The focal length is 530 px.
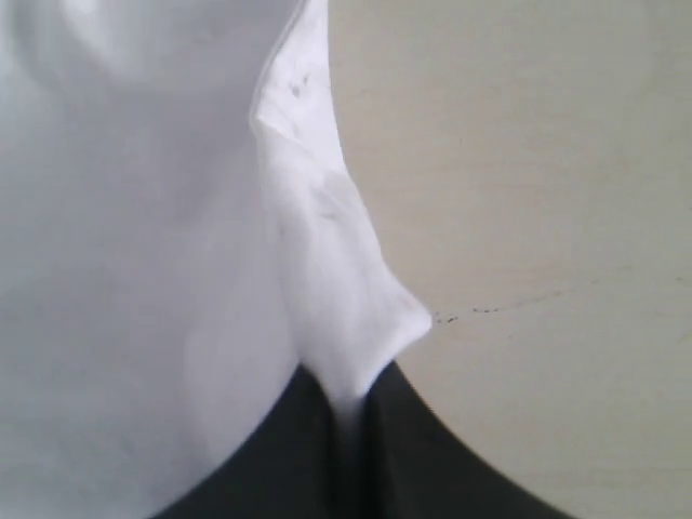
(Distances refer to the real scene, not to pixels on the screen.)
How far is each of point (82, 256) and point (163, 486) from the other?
0.289 feet

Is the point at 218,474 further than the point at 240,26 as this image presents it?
No

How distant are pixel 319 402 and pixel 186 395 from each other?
12.2 cm

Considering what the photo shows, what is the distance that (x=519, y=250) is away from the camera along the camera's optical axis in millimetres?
208

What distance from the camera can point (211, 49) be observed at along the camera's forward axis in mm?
199

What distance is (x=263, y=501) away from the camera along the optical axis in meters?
0.062

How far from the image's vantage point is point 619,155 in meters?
0.208

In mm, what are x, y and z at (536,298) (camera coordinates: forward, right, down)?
(209, 75, 24)

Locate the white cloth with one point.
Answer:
[325,271]

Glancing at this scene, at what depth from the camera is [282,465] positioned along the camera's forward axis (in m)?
0.071

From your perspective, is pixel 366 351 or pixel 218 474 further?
pixel 366 351

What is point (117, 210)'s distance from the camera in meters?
0.199

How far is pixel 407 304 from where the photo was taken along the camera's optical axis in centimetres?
20.7

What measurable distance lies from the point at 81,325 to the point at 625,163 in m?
0.214

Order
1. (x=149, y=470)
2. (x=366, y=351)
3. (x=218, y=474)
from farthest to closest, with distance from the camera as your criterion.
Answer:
(x=149, y=470) → (x=366, y=351) → (x=218, y=474)

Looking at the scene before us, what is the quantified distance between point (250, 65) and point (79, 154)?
7.1 centimetres

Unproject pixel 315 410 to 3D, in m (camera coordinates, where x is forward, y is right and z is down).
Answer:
(0.086, -0.005, 0.028)

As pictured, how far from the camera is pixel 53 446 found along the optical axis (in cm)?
19.4
